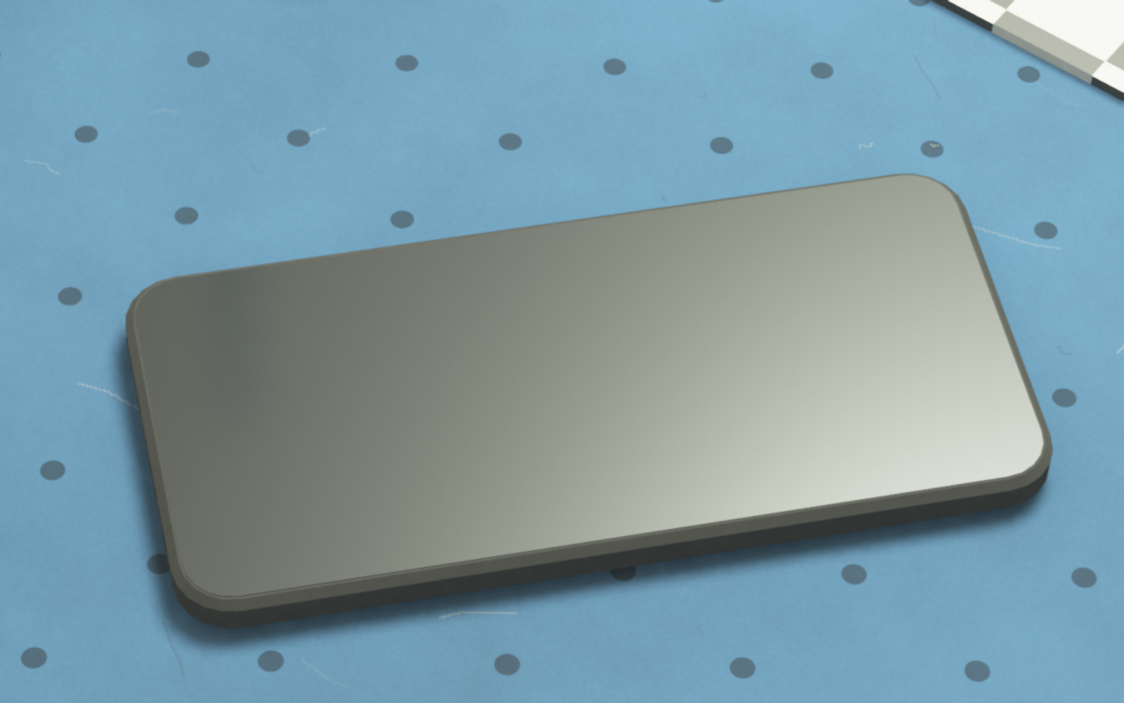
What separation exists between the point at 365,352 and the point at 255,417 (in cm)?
2.5

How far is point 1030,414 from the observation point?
2.330 ft

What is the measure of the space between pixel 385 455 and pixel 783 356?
7.7cm

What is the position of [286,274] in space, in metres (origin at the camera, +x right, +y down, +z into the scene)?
(-0.051, -0.014, 0.726)

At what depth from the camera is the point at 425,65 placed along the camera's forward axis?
0.773m

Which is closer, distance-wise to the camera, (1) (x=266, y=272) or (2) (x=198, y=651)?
(2) (x=198, y=651)

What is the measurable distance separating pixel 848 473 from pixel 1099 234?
84mm

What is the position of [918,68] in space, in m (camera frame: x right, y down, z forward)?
(0.071, -0.056, 0.776)

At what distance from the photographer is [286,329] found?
0.718 metres

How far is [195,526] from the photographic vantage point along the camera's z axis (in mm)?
688

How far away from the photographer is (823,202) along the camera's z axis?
29.20 inches

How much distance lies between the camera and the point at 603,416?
70.7 centimetres

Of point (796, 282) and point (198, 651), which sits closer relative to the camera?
point (198, 651)

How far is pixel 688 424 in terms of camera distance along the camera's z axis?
706 mm

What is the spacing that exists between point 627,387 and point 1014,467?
0.235ft

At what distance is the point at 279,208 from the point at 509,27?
0.066m

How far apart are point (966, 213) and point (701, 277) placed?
0.054 metres

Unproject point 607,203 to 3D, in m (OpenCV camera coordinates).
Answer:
(0.009, -0.029, 0.751)

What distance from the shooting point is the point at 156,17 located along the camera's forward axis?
2.555ft

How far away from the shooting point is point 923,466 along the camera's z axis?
2.303 feet
